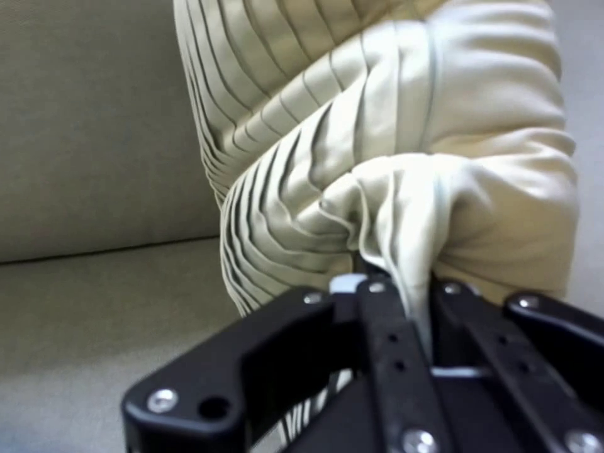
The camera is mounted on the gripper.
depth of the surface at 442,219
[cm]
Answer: roughly 13.6 centimetres
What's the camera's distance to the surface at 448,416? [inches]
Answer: roughly 3.2 inches
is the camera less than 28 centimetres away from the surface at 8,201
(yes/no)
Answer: no
